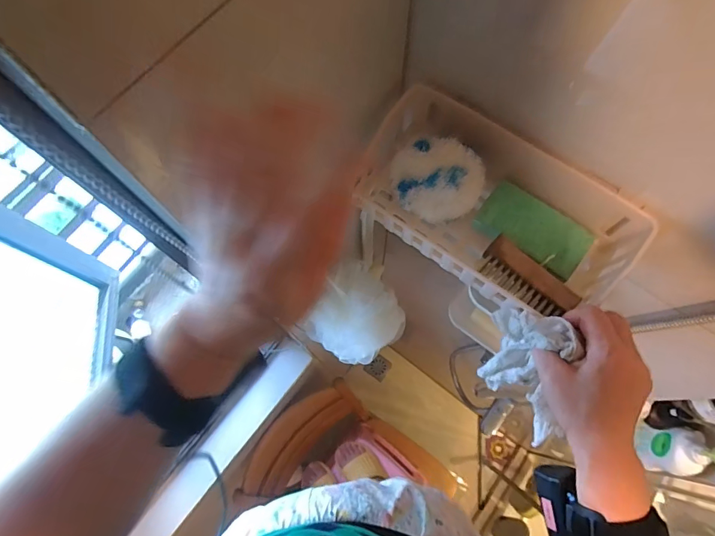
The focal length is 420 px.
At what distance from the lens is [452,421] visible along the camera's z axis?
5.740 ft

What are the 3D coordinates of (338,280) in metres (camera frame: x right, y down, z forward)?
(-0.028, 0.018, 0.631)

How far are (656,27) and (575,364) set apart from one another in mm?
519

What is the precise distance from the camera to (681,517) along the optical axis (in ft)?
4.466

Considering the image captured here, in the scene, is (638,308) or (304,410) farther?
(304,410)

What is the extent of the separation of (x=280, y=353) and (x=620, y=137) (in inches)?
32.17

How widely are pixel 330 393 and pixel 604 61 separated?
92.4 centimetres

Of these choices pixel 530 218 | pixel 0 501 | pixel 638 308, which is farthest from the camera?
pixel 638 308

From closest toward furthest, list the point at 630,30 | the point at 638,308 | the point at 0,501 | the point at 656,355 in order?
1. the point at 0,501
2. the point at 638,308
3. the point at 630,30
4. the point at 656,355

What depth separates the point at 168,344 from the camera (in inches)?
9.33

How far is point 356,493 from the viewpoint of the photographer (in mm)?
440

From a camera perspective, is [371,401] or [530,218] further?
[371,401]

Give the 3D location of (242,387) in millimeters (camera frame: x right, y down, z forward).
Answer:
(-81, 84, 295)

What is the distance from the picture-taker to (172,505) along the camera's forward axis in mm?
923

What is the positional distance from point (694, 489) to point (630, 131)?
1.448m

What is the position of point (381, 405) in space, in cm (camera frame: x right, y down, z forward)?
(10.2, 59.5, 180.6)

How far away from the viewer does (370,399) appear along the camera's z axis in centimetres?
181.1

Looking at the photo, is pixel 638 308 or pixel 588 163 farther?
pixel 588 163

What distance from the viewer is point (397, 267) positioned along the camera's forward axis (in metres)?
1.821

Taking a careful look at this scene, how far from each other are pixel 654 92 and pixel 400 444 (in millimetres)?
1208

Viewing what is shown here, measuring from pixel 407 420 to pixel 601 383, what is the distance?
1.572 metres

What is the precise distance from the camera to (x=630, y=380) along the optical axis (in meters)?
0.318

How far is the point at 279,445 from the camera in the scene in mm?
1120
